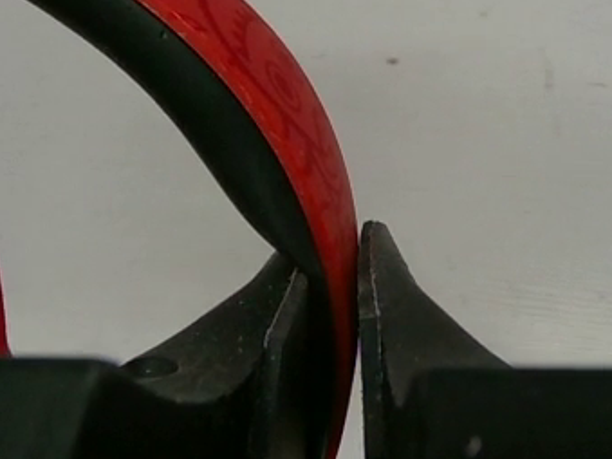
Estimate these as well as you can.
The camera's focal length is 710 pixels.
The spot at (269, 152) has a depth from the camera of 110 millimetres.
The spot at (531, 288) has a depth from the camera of 430 millimetres.
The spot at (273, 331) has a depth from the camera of 95 millimetres.
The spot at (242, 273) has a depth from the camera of 502 millimetres.
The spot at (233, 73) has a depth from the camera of 107 millimetres.
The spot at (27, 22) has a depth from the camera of 643 millimetres.
